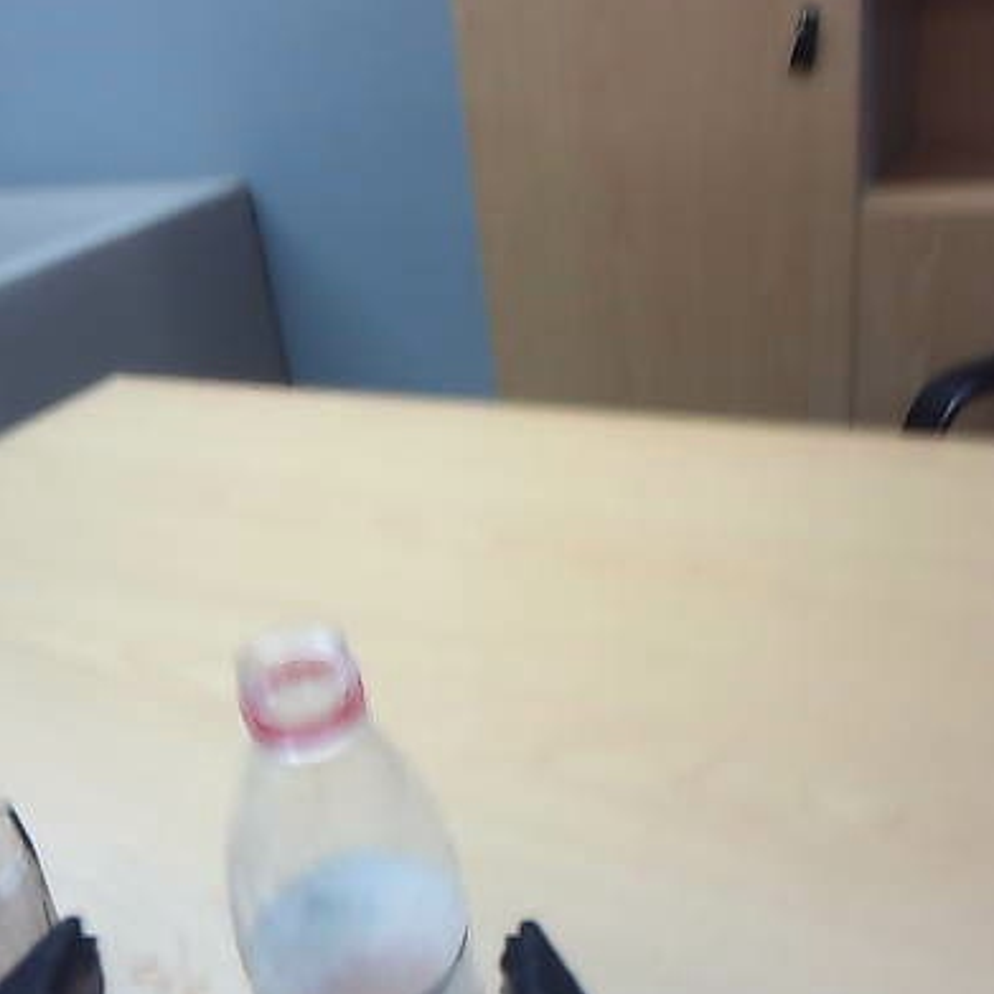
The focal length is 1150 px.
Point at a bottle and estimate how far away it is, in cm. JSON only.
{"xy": [347, 898], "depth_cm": 29.3}
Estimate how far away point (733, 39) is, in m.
1.365
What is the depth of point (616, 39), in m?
1.422
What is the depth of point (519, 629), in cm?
70.8
